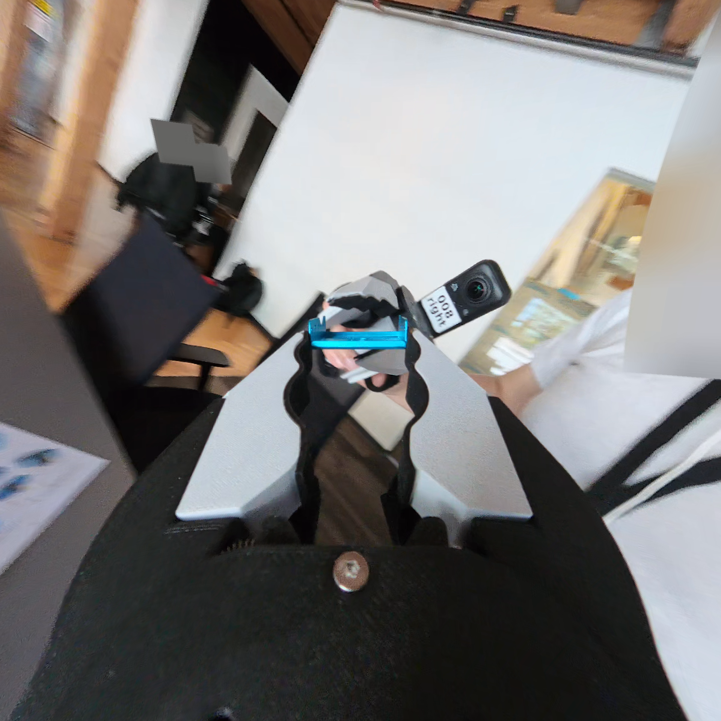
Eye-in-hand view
distant one of the spot at pixel (227, 467), the spot at pixel (431, 116):
The spot at pixel (431, 116).
camera-to-spot at pixel (435, 422) distance:
8 centimetres.
nearer of the spot at pixel (411, 288) and the spot at pixel (673, 563):
The spot at pixel (673, 563).
Euclidean the spot at pixel (411, 288)–the spot at pixel (673, 563):
230 centimetres.
distance from camera to the spot at pixel (591, 67):
185 centimetres.
lens-to-spot at pixel (480, 33) distance:
217 centimetres.
distance between the spot at pixel (480, 33) and the spot at pixel (227, 467):
329 centimetres.
